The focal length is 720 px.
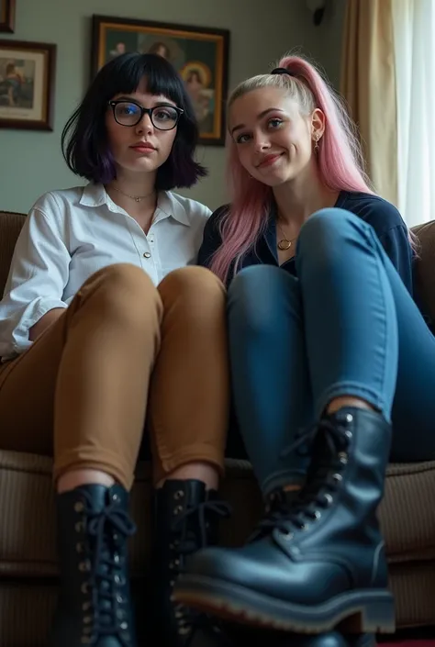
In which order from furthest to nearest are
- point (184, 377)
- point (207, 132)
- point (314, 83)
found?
point (207, 132)
point (314, 83)
point (184, 377)

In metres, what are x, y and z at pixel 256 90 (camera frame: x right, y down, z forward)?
(0.08, -0.46, 1.42)

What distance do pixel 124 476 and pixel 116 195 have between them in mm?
819

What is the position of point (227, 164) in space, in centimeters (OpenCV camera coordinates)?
(2, -35, 157)

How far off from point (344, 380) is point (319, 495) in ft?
0.44

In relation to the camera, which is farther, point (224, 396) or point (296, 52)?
point (296, 52)

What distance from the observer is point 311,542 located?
0.76 meters

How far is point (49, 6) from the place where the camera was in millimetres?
2629

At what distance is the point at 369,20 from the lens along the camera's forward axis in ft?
7.39

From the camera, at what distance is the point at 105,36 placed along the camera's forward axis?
2646 mm

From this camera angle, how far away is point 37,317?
1238 millimetres

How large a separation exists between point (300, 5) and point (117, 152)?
173 centimetres

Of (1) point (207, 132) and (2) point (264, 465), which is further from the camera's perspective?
(1) point (207, 132)

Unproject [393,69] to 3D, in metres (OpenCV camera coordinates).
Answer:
(0.53, -0.77, 2.20)

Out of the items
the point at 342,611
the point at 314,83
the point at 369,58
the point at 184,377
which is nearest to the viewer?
the point at 342,611

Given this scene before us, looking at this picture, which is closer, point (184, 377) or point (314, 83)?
point (184, 377)

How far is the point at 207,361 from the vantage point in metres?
0.93

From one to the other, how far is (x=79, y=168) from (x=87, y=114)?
0.36 feet

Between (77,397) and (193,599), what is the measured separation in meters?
0.28

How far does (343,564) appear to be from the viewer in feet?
2.52

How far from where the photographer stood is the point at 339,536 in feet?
2.55

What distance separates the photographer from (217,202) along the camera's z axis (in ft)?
9.10

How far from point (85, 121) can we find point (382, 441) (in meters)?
0.97
